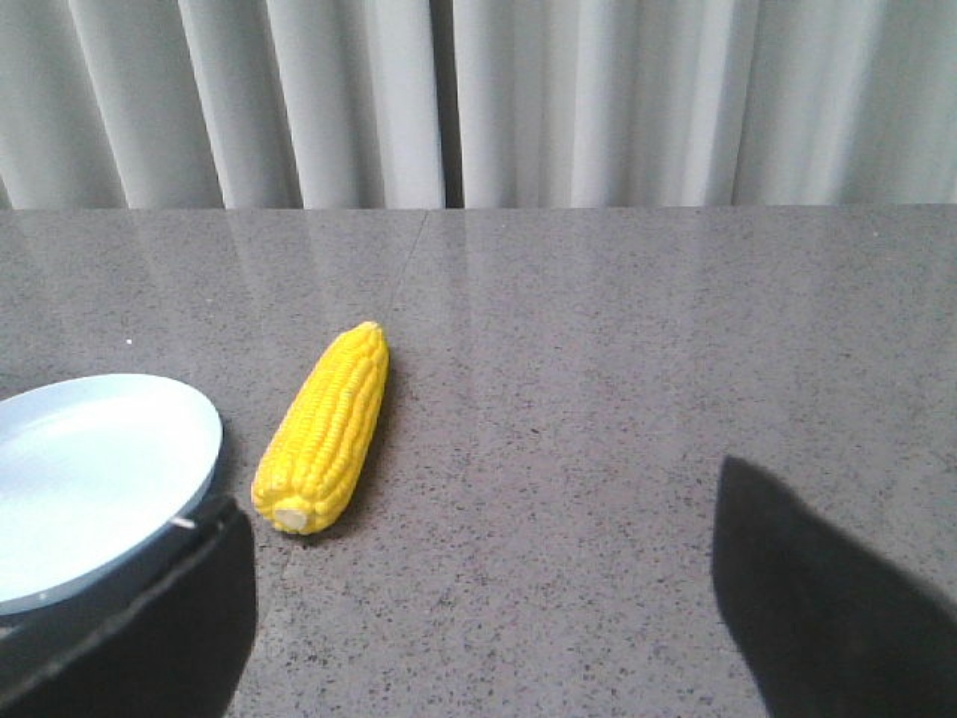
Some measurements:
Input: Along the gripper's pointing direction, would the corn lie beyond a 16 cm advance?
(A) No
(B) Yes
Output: B
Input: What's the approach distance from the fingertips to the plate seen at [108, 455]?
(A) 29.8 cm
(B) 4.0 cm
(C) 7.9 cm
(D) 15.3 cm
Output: A
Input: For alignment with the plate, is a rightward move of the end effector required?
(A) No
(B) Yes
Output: A
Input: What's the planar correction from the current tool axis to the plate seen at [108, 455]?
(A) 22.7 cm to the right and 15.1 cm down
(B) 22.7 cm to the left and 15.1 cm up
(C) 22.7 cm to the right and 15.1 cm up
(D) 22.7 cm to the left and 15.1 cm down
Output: D
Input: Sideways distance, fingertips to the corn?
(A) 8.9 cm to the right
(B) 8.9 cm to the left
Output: B
